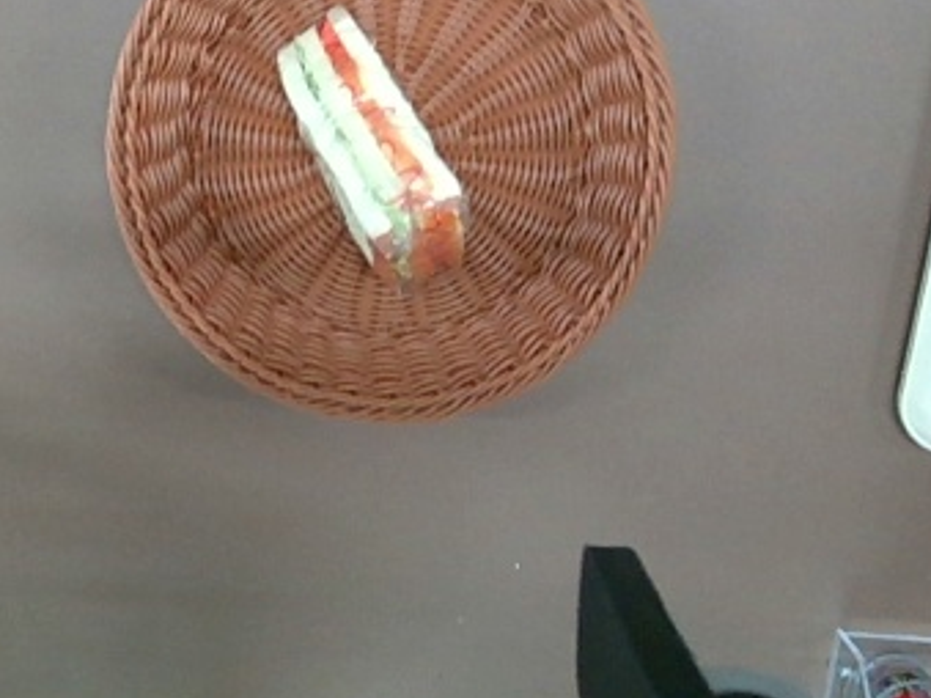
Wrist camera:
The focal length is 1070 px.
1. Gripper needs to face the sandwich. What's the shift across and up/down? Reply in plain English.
Shift 2.3 centimetres right and 3.2 centimetres up.
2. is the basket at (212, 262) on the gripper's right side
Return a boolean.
false
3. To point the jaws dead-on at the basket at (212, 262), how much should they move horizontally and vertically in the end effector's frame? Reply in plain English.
Go 6.4 centimetres left and 4.3 centimetres down.
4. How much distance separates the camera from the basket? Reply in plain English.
Roughly 59.6 centimetres.
